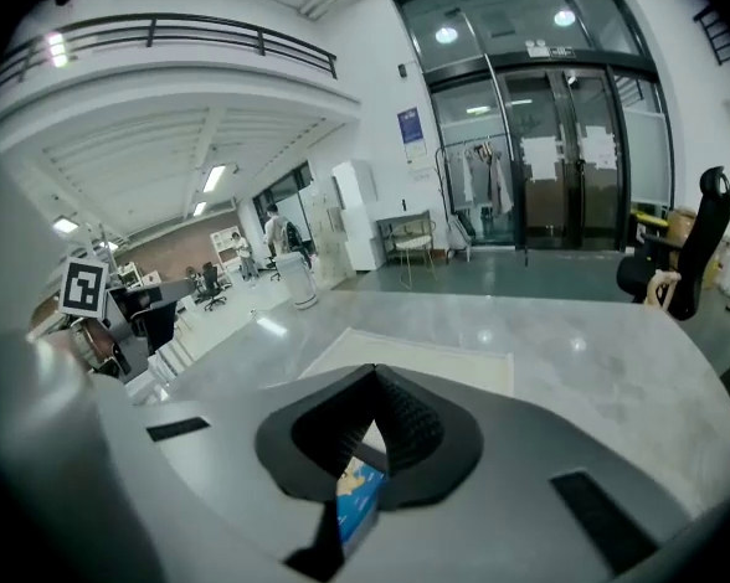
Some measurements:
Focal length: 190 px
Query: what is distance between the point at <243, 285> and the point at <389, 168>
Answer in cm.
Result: ~475.9 centimetres.
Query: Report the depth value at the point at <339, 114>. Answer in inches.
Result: ~74.9 inches.
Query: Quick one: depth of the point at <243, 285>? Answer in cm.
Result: ~481.4 centimetres.
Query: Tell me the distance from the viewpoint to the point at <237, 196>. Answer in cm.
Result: ~481.7 centimetres.
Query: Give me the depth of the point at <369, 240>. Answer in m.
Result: ~2.601 metres.
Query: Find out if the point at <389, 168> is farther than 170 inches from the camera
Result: No.
